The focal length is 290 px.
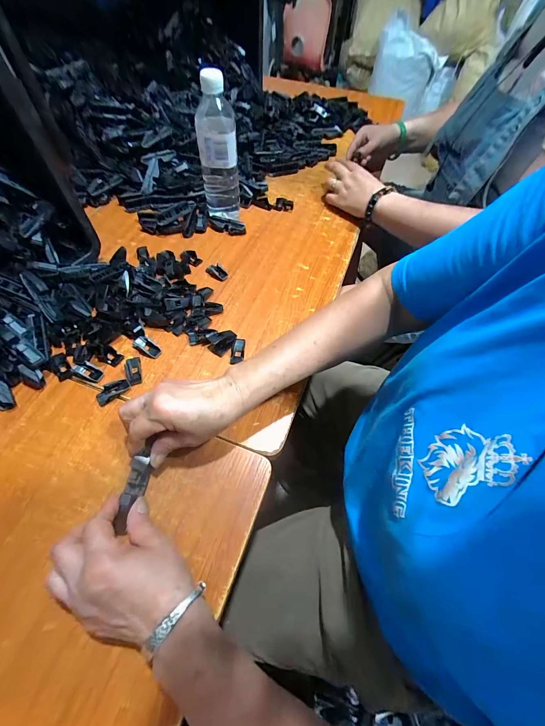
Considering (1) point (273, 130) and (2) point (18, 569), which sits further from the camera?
(1) point (273, 130)

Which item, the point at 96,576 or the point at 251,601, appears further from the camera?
the point at 251,601

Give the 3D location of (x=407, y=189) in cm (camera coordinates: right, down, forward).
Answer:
(38.1, -49.1, 81.8)

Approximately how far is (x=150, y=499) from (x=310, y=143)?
0.847 meters

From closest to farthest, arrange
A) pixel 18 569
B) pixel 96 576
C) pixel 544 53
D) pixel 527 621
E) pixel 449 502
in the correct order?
1. pixel 527 621
2. pixel 449 502
3. pixel 96 576
4. pixel 18 569
5. pixel 544 53

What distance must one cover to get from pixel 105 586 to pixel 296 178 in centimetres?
79.0

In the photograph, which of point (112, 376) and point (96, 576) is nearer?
point (96, 576)

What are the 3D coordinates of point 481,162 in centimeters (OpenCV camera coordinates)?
(35.0, -33.5, 48.4)

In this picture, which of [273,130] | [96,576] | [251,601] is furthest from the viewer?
[273,130]

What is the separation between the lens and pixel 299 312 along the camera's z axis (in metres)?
0.462

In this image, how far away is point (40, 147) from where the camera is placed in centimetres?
37.5

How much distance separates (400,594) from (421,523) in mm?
62

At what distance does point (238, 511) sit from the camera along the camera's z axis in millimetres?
316

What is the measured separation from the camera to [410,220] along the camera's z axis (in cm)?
51.6

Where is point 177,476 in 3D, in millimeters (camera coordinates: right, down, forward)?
(-109, 129, 329)

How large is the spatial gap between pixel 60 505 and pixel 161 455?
0.404 ft

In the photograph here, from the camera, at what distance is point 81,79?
0.625 metres

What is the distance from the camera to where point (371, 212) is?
1.774 feet

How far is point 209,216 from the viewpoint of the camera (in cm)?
56.3

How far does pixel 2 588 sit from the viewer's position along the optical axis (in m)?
0.277

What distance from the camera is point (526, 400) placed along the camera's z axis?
0.180 metres

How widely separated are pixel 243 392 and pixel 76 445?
8.55 inches

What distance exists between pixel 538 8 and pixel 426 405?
0.760 m
